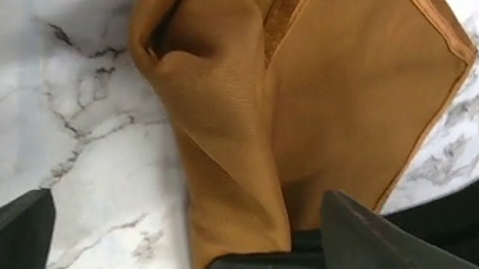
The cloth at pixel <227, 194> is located 67 millimetres from the end effector's fingertips.
